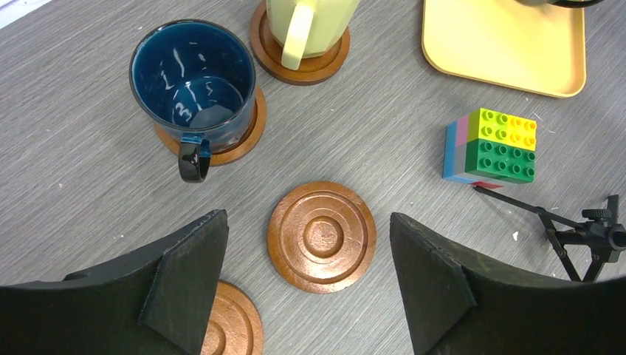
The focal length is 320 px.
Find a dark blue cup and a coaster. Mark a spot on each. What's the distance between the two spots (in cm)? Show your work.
Dark blue cup: at (192, 75), depth ≈ 28.8 cm
Coaster: at (322, 227), depth ≈ 31.8 cm
Offset across the image ≈ 18.5 cm
Depth offset = 31.8 - 28.8 = 3.0 cm
Distance = √(offset across the image² + depth offset²) = √(18.5² + 3.0²) = 18.7 cm
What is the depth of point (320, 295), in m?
0.315
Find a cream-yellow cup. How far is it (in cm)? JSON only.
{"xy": [307, 21], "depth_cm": 23.8}
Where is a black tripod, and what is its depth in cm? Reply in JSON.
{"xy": [599, 233], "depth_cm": 30.1}
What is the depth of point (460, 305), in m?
0.078
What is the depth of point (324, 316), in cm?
31.3
